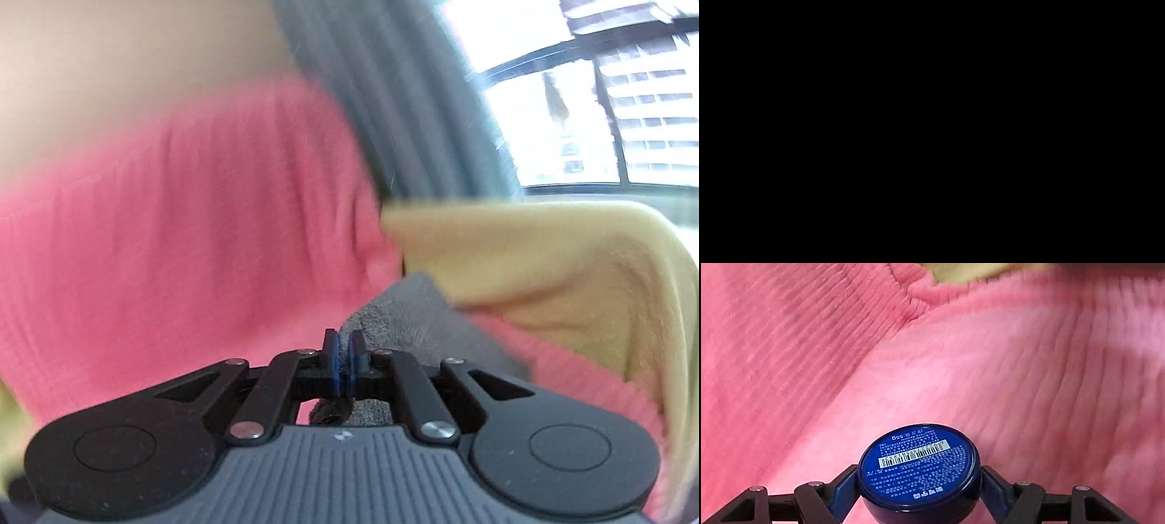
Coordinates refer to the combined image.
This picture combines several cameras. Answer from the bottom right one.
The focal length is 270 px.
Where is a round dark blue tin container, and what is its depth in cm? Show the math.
Location: (919, 477)
Edge pixels: (858, 486), (981, 474)
Size in the image = sqrt((981 - 858)^2 + (486 - 474)^2) = 124 px
True size: about 5.7 cm
Depth = focal length * true size / size in the image = 270 * 5.7 / 124 = 12.4 cm
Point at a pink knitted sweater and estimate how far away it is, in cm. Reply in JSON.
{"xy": [812, 353], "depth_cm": 42.9}
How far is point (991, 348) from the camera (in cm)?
28.0
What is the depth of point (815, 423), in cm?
41.1
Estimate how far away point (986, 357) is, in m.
0.272
